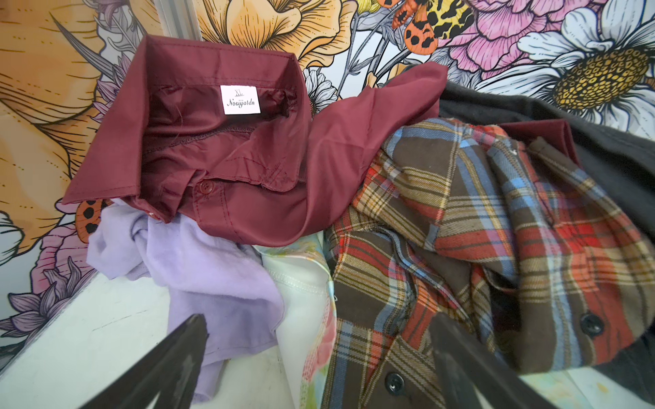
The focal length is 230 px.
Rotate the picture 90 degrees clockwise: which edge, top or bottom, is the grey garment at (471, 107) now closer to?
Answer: bottom
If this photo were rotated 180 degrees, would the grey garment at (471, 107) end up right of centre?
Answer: no
